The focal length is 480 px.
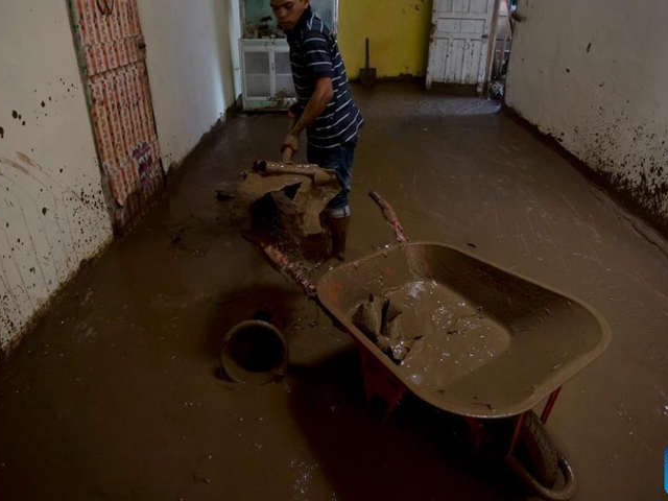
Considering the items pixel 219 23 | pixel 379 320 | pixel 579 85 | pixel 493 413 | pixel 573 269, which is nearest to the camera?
pixel 493 413

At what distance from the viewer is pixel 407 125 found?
5546 millimetres

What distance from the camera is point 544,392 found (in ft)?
4.35

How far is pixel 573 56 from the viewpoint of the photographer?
4.45 metres

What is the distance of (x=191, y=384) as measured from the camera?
2.06 meters

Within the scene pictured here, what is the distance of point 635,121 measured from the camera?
11.6 feet

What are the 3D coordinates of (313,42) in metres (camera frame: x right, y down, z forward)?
(-0.09, -0.93, 2.14)

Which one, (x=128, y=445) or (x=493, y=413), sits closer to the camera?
(x=493, y=413)

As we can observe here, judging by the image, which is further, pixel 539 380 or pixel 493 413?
pixel 539 380

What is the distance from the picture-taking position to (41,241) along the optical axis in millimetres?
2304

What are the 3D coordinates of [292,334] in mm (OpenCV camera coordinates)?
(-203, 412, 2351)

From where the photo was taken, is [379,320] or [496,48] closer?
[379,320]

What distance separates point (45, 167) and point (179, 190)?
160 cm

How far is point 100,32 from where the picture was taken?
2.76 meters

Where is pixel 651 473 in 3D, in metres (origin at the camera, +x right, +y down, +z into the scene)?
(1.12, 0.79, 1.73)

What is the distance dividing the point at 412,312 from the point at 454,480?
2.00 ft

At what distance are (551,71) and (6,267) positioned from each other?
4913 mm

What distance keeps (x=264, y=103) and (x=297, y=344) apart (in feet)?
14.1

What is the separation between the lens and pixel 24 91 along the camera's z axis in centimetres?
212

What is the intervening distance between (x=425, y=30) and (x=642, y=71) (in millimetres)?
4478

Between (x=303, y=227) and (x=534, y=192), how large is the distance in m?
2.53

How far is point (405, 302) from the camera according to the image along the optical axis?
204 cm

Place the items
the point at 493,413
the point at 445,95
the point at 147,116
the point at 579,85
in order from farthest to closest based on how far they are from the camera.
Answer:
the point at 445,95 > the point at 579,85 > the point at 147,116 > the point at 493,413
